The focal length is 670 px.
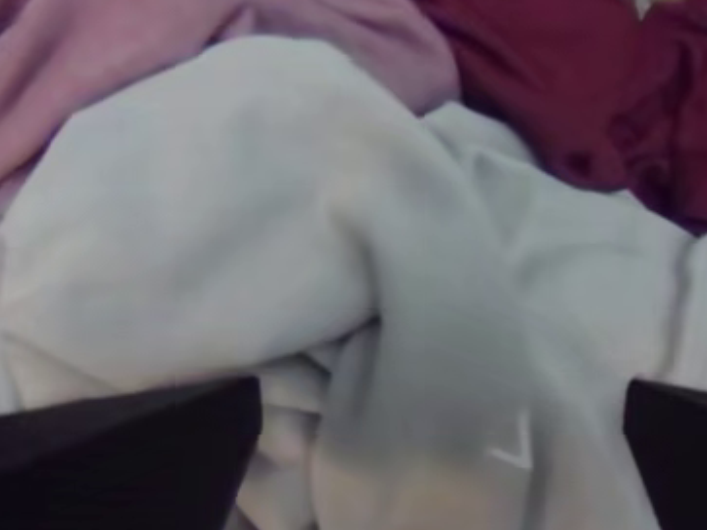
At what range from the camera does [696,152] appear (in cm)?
16.9

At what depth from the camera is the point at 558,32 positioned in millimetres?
167

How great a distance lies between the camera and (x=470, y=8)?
0.162 m

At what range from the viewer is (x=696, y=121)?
0.171 m

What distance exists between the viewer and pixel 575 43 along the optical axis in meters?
0.168

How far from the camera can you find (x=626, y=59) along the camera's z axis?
17.2cm

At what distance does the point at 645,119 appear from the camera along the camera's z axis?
0.173 m

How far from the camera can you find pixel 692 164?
0.552ft

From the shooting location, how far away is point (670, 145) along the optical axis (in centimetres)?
17.2
